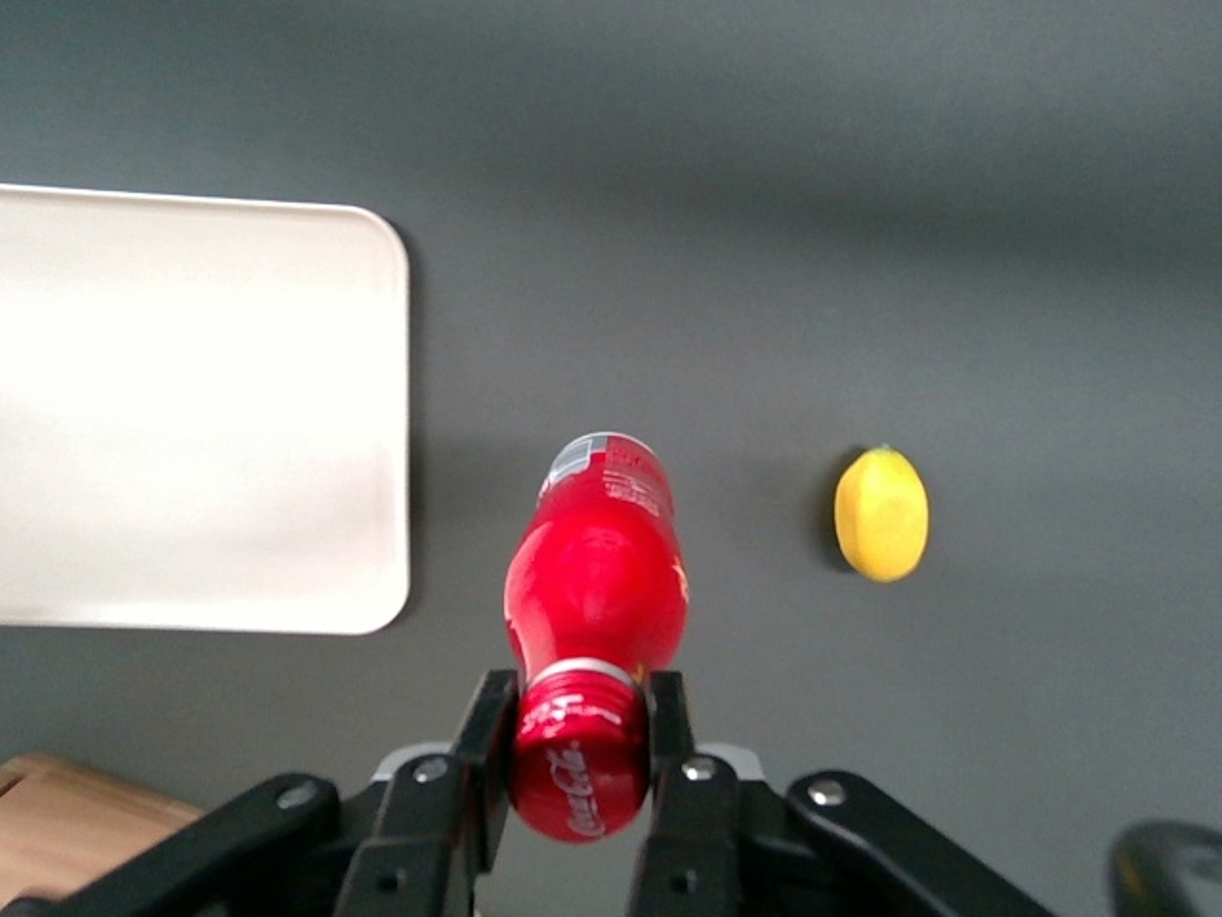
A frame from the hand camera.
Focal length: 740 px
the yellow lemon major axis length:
8.6 centimeters
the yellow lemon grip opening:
5.5 centimeters
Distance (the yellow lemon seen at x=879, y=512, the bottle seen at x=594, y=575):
33.3 centimeters
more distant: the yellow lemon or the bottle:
The yellow lemon
